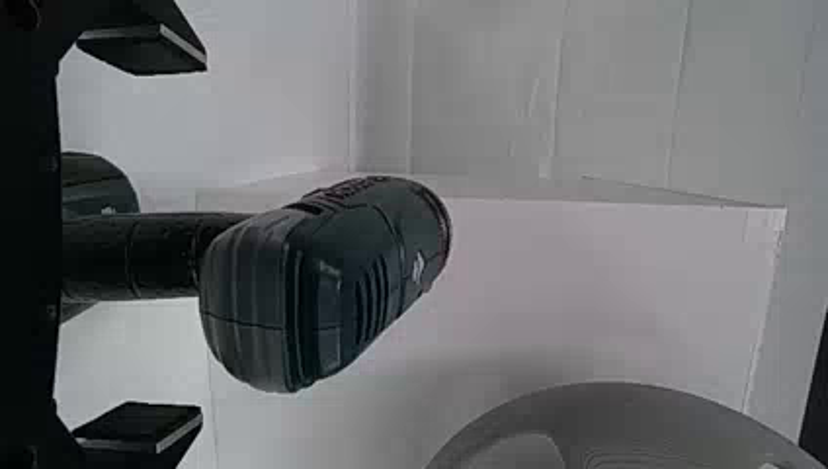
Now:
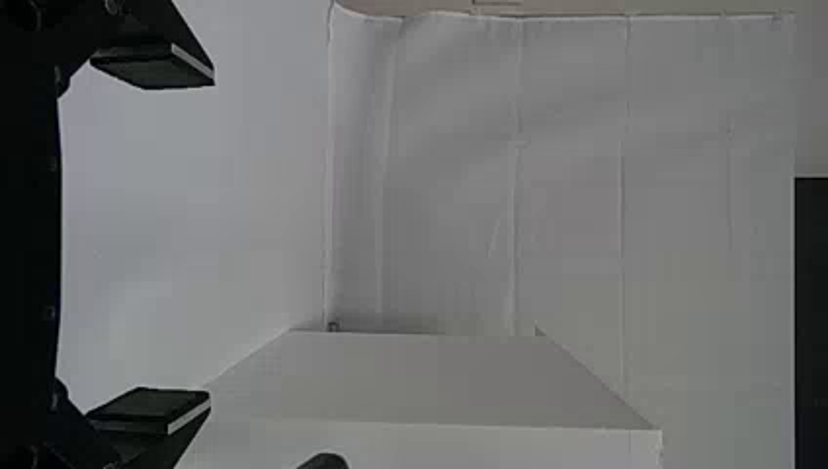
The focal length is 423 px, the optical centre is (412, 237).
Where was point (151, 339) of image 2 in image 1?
[176, 95]
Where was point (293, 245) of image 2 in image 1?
[319, 76]
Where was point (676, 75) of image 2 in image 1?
out of view
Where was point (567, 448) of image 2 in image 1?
[670, 228]
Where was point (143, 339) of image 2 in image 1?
[167, 89]
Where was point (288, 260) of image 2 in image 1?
[314, 91]
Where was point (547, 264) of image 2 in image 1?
[591, 124]
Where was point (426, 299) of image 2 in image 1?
[457, 161]
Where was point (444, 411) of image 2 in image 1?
[521, 196]
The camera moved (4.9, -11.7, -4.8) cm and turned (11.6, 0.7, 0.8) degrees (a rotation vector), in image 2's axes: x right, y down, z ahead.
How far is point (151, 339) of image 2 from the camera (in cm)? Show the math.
Same point in image 1: (176, 95)
Lens distortion: small
Without the rotation = (176, 95) rotated by (-11.6, -0.7, -0.8) degrees = (179, 188)
Shift in y = 188 − 339 = -151 px
Pixels from centre = 188 − 237 = -49 px
Depth = (focal length × move down − pixels from centre × move ahead) ÷ shift = (423 × (-11.7) − (-49) × (-4.8)) ÷ (-151) = (-4949.1 − 235.2) ÷ (-151) = -5184.3 ÷ (-151) = 34.3 cm
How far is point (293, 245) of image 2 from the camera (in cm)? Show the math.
Same point in image 1: (319, 76)
Lens distortion: small
Without the rotation = (319, 76) rotated by (-11.6, -0.7, -0.8) degrees = (317, 169)
Shift in y = 169 − 245 = -76 px
Pixels from centre = 169 − 237 = -68 px
Depth = (focal length × move down − pixels from centre × move ahead) ÷ shift = (423 × (-11.7) − (-68) × (-4.8)) ÷ (-76) = (-4949.1 − 326.4) ÷ (-76) = -5275.5 ÷ (-76) = 69.4 cm
